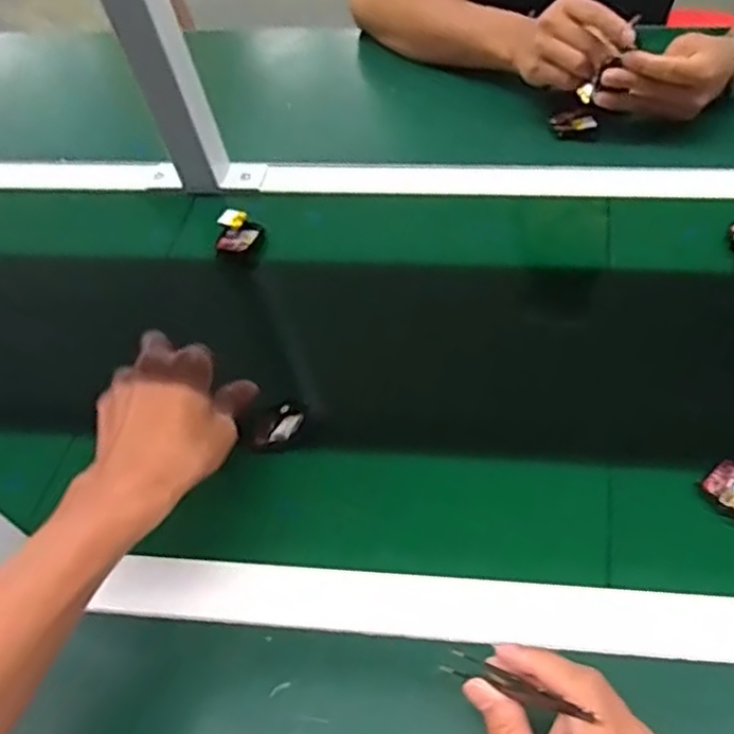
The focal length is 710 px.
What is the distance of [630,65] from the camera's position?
2.221ft

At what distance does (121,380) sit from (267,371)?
18.70 inches

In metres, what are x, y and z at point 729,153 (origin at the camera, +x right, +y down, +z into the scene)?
(0.362, -0.210, 0.689)

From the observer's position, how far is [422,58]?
88.1 centimetres

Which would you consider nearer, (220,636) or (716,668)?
(716,668)

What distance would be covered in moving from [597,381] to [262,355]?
68.3 centimetres

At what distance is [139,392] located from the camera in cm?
46.5

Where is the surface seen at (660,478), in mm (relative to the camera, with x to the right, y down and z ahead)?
(204, 77, 461)

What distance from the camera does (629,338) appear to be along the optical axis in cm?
128.6

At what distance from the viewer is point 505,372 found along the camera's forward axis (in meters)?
1.229

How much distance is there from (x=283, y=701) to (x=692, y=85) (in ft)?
2.087

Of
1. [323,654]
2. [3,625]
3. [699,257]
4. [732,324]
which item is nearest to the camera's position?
[3,625]

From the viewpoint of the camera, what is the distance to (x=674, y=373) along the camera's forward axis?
1.250m

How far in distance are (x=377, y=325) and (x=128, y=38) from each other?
1.353 feet

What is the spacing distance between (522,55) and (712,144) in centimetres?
21.0

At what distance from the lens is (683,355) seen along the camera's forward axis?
1239mm

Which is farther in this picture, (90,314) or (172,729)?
(90,314)

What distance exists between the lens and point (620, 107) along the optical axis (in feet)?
2.315

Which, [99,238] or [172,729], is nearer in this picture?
[172,729]

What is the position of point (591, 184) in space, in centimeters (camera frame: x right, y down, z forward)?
(21.6, -16.8, 67.2)

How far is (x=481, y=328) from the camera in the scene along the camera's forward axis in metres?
1.155

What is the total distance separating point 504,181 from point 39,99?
2.648ft

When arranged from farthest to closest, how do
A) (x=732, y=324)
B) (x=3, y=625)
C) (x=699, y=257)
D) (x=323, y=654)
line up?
1. (x=732, y=324)
2. (x=699, y=257)
3. (x=323, y=654)
4. (x=3, y=625)
